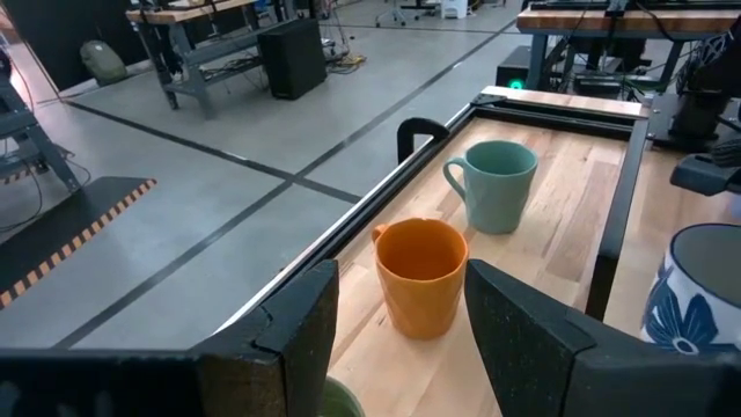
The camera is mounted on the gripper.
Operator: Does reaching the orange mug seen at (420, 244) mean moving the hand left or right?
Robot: right
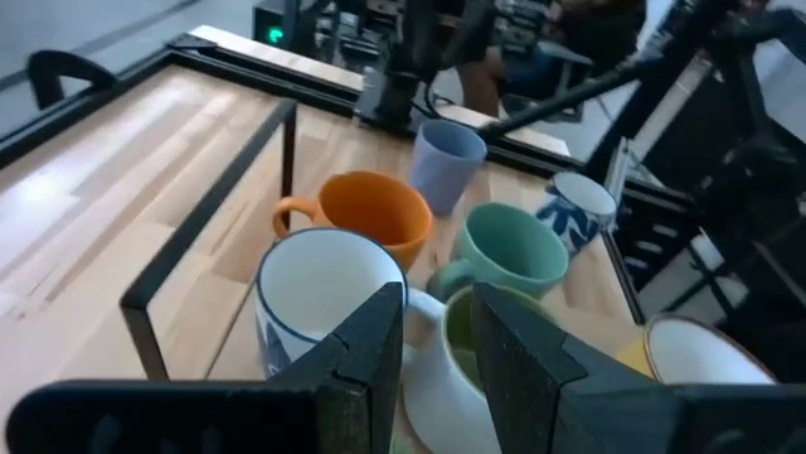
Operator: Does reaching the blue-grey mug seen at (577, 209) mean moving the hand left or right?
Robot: right
